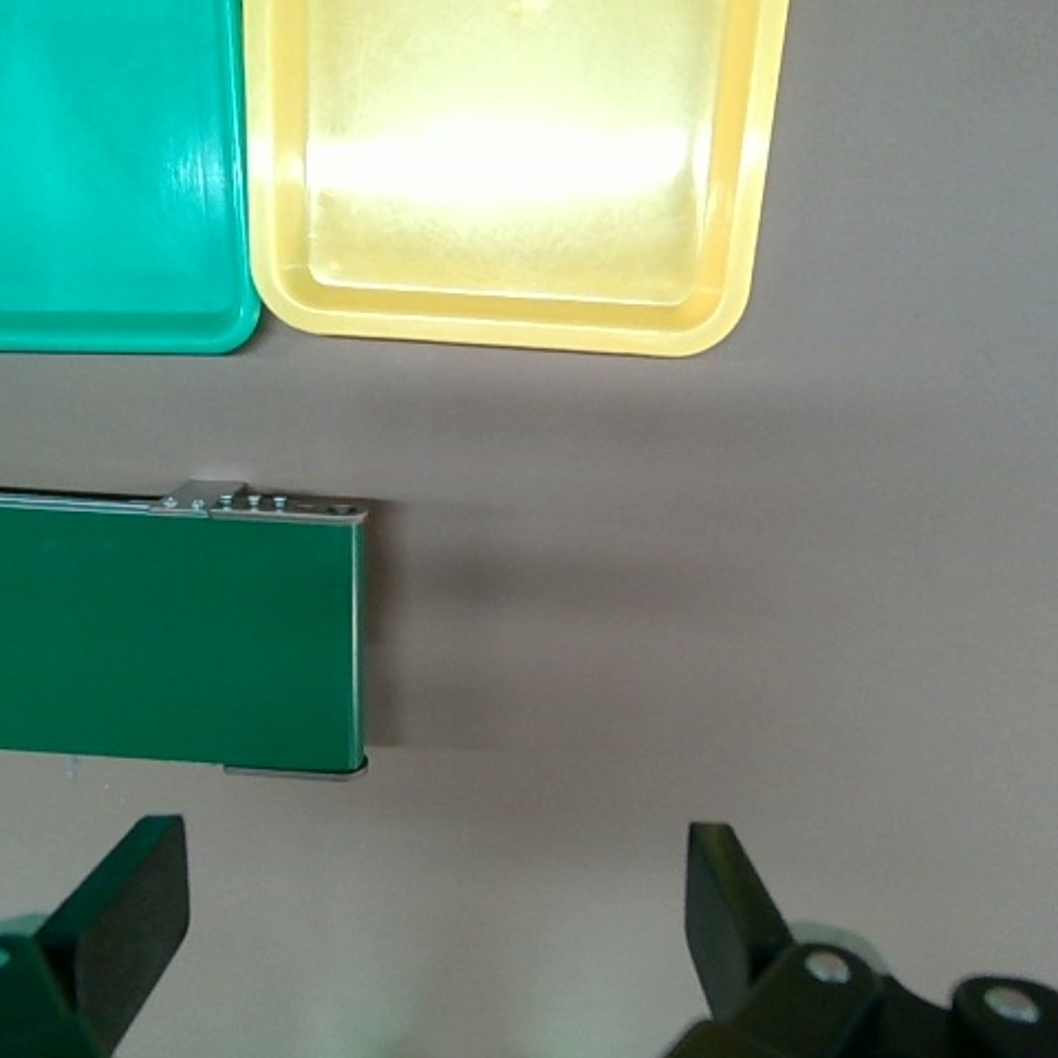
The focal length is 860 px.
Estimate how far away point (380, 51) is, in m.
0.44
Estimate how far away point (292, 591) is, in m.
0.47
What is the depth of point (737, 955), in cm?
11.8
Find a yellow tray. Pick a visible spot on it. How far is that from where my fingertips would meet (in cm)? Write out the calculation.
Where the fingertips would meet: pixel (445, 843), depth: about 16.4 cm
Yellow tray: pixel (483, 170), depth: about 45.9 cm
Ahead = object depth - fingertip depth = 45.9 - 16.4 = 29.5 cm
Right of the fingertips: about 0.1 cm
Down from the fingertips: about -25.5 cm
Total distance = sqrt(ahead^2 + right^2 + down^2) = sqrt(29.5^2 + 0.1^2 + (-25.5)^2) = 39.0 cm
